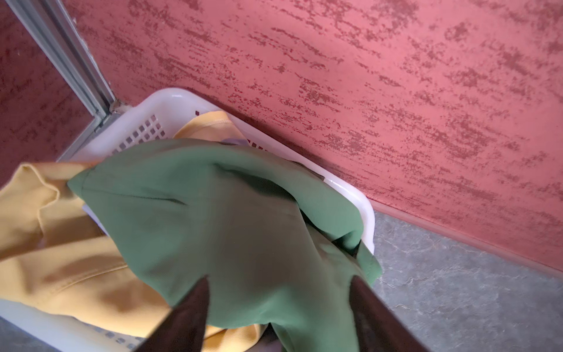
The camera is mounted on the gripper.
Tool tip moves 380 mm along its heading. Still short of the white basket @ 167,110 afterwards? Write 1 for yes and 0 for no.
0
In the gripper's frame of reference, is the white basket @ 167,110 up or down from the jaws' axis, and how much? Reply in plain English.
Approximately 37 mm up.
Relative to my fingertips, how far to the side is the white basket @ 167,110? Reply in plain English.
Maybe 159 mm left.
